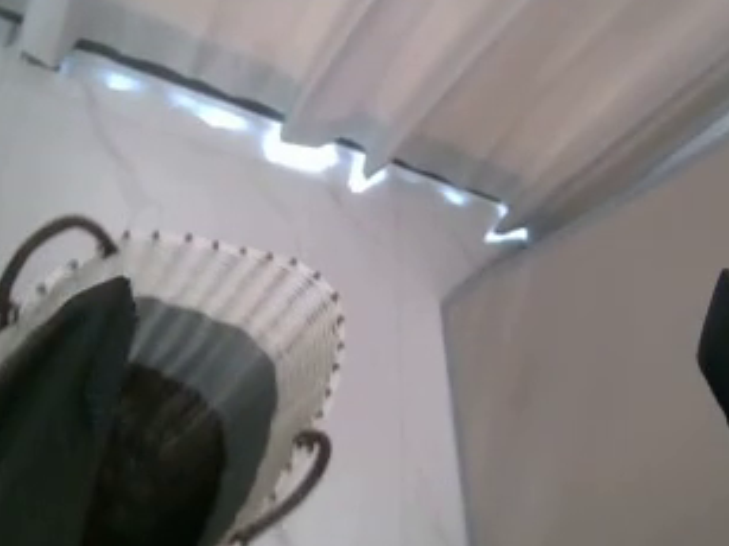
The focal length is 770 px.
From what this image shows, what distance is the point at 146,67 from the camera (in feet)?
4.835

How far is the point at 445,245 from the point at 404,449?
1.628 ft

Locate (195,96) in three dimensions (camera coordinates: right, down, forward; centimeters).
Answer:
(-32.9, -34.4, 151.7)

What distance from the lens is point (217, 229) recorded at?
1.419 metres

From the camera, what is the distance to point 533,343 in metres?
1.390

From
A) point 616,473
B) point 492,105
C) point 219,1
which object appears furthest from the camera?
point 492,105

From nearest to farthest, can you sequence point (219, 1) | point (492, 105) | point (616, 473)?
point (616, 473) → point (219, 1) → point (492, 105)

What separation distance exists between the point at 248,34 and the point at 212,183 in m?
0.282

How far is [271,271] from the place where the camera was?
91.3cm

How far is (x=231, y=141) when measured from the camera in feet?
5.002

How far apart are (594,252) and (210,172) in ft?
2.365

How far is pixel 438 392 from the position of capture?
4.933 feet

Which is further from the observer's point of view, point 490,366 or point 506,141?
point 506,141

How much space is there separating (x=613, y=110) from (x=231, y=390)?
1031mm

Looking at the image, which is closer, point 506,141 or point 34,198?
point 34,198

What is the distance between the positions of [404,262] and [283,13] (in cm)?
54.4

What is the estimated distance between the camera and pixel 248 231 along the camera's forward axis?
4.764ft

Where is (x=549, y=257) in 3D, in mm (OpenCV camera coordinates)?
(342, -27, 1422)

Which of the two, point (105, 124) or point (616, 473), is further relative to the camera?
point (105, 124)

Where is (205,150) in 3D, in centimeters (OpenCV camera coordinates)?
(-30.5, -23.3, 148.5)

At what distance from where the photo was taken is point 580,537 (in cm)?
118.6

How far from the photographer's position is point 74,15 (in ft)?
4.279

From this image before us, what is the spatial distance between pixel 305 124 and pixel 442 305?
467 mm
